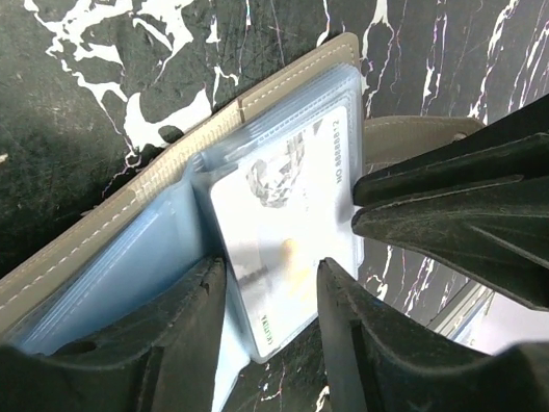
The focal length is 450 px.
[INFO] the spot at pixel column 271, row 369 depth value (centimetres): 21.5
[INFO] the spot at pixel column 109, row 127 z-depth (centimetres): 10.6
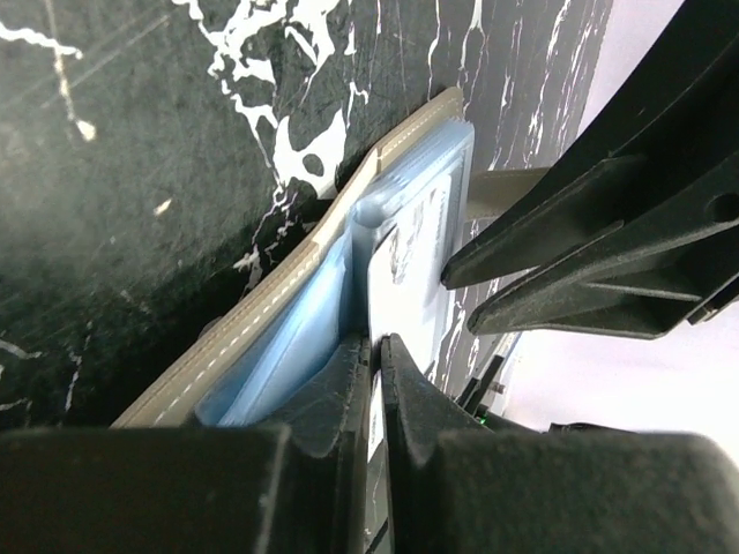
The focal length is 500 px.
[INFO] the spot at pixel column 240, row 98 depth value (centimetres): 9.1
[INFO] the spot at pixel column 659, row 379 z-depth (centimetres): 64.1
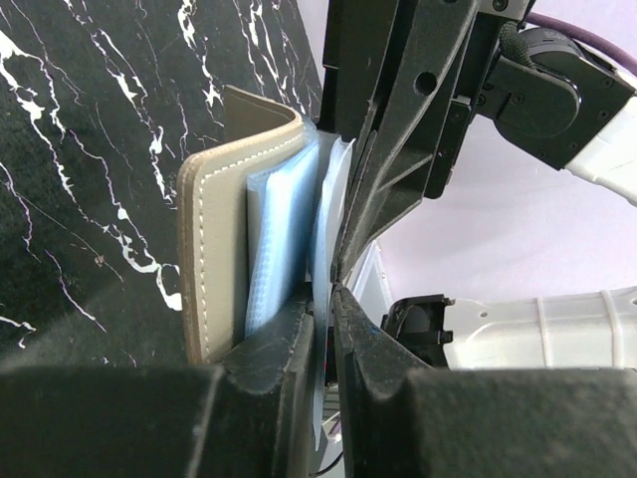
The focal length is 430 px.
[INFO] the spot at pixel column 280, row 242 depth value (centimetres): 9.8
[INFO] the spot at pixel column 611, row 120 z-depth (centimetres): 23.3
